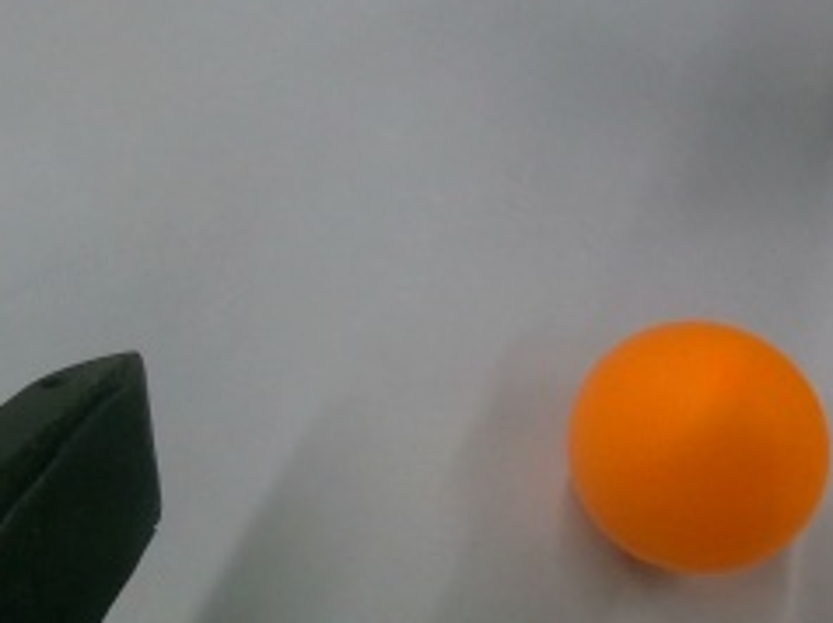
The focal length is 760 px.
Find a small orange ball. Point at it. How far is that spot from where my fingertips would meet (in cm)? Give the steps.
Where the fingertips would meet: pixel (495, 382), depth ≈ 11.4 cm
Small orange ball: pixel (698, 446), depth ≈ 10.8 cm
Ahead = object depth - fingertip depth = 10.8 - 11.4 = -0.6 cm
Right of the fingertips ≈ 2.9 cm
Down from the fingertips ≈ 0.9 cm
Straight-line distance = sqrt(ahead^2 + right^2 + down^2) = sqrt((-0.6)^2 + 2.9^2 + 0.9^2) = 3.1 cm
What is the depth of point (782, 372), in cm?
11.5
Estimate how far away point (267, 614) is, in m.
0.12
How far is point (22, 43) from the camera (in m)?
0.20
